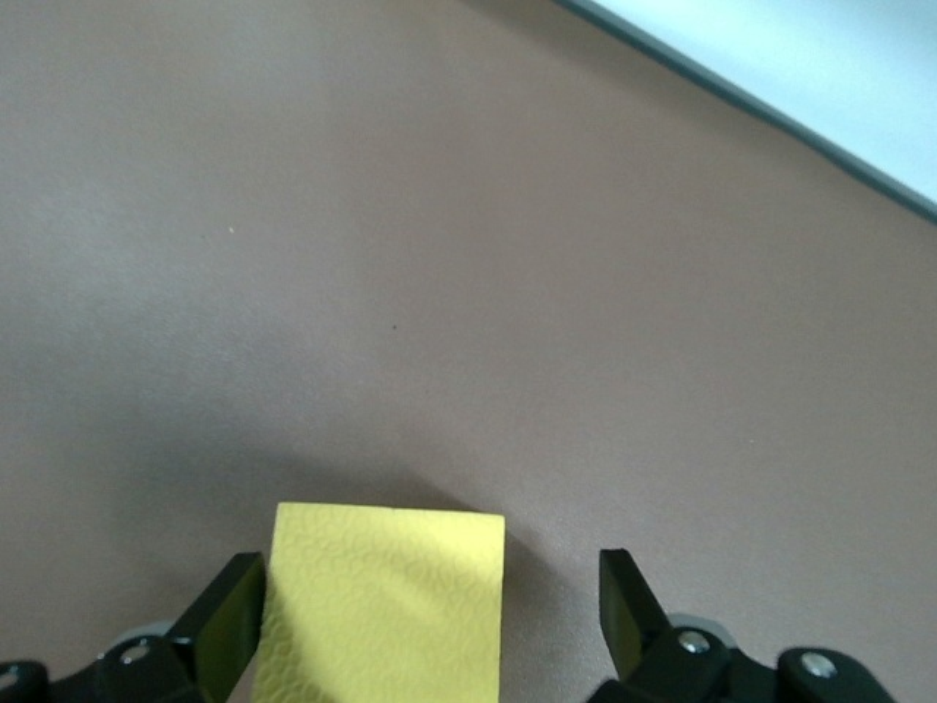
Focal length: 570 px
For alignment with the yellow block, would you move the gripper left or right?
Left
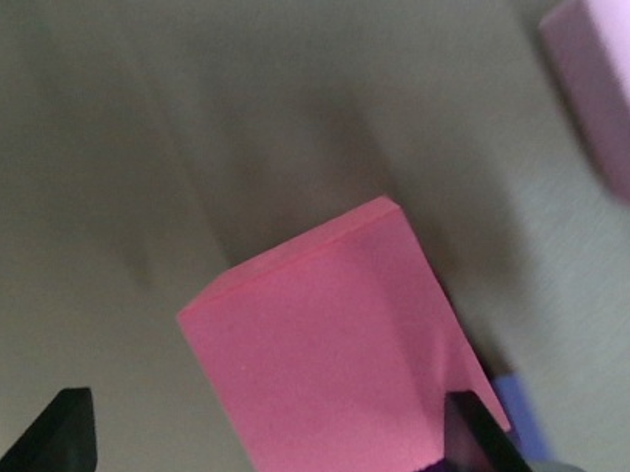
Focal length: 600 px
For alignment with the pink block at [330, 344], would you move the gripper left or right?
Right
